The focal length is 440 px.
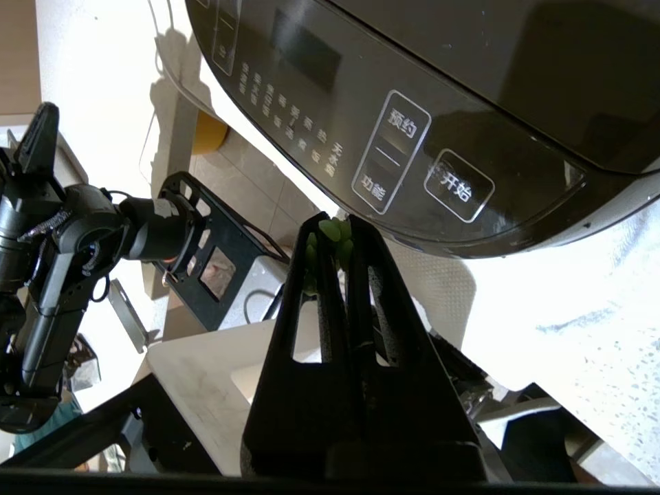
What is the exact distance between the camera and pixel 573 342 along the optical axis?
33.7cm

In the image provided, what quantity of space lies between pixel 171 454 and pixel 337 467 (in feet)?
0.724

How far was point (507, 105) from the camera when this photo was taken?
0.444 ft

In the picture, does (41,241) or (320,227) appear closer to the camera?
(320,227)

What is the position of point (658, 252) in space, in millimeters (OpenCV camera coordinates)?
(208, 3, 295)

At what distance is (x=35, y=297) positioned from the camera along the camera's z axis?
1.462ft

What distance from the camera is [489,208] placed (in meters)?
0.151

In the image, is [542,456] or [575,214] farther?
[542,456]

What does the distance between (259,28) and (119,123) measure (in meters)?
0.557

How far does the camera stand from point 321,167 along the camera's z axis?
0.199 m

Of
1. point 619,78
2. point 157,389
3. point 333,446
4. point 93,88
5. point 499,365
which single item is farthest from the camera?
point 93,88

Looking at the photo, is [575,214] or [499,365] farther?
[499,365]

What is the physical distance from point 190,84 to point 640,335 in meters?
0.500

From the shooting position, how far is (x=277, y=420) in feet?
0.247

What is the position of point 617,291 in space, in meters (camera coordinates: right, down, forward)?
(0.194, 0.030, 0.313)

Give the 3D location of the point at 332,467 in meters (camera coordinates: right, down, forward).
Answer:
(0.000, 0.033, 0.067)

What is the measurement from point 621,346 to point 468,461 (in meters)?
0.312

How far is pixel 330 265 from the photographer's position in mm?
113

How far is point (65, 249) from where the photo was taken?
1.398 ft

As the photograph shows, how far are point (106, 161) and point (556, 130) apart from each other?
744mm

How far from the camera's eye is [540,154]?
5.26 inches

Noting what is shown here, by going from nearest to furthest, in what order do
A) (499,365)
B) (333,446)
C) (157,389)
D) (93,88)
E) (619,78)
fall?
(333,446), (619,78), (157,389), (499,365), (93,88)

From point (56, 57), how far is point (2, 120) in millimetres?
835
